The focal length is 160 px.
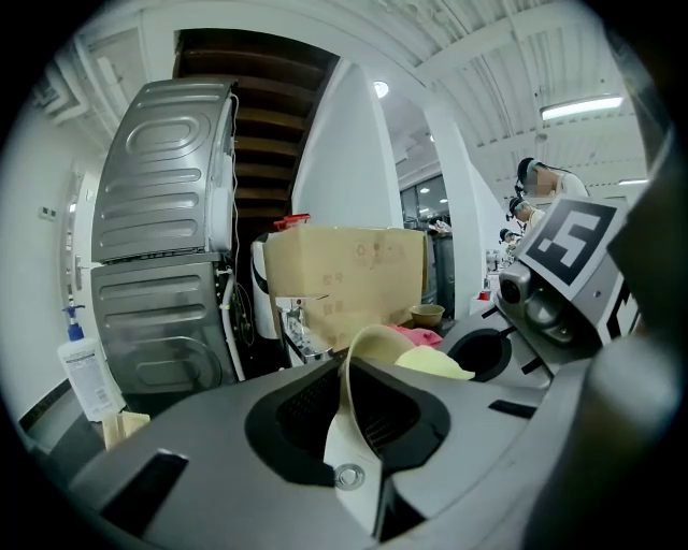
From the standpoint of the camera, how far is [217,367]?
43.1cm

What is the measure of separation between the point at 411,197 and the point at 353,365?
19.880 ft

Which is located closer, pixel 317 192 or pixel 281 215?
pixel 317 192

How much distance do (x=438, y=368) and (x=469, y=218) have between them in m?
1.485

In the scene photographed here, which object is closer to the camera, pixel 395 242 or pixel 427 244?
pixel 395 242

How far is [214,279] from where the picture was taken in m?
0.441

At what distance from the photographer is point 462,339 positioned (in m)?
0.115

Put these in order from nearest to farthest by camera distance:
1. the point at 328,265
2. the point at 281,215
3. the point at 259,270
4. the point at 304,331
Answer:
the point at 304,331 < the point at 328,265 < the point at 259,270 < the point at 281,215

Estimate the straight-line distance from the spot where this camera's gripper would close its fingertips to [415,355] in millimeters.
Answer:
51

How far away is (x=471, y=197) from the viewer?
1045mm

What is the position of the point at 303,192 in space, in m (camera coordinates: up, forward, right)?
(0.958, 1.743, -0.461)

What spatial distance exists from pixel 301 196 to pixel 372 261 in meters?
1.725

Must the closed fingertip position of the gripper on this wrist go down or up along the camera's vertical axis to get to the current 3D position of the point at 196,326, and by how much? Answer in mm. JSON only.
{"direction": "down", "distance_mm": 110}

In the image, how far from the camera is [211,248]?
46.3cm

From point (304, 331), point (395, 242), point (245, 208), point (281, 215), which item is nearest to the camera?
point (304, 331)

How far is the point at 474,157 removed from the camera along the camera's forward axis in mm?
1838

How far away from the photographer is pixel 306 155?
1.466 meters

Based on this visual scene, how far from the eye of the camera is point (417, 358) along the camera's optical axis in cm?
11.2

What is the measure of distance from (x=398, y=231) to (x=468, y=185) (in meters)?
1.163

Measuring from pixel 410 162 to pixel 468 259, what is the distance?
14.761 ft

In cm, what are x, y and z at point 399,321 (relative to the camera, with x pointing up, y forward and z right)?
(-17.4, 57.0, 20.7)

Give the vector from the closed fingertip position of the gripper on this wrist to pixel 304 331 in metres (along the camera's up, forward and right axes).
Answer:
(-0.044, 0.156, -0.074)

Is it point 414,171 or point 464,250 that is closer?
point 464,250

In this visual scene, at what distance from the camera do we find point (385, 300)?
51.0 centimetres

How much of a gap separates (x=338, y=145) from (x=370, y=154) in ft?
1.425

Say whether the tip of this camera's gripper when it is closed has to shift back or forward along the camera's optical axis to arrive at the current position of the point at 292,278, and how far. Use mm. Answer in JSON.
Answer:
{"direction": "forward", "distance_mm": 282}

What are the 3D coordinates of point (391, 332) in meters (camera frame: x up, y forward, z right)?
(-0.054, 0.142, 0.045)
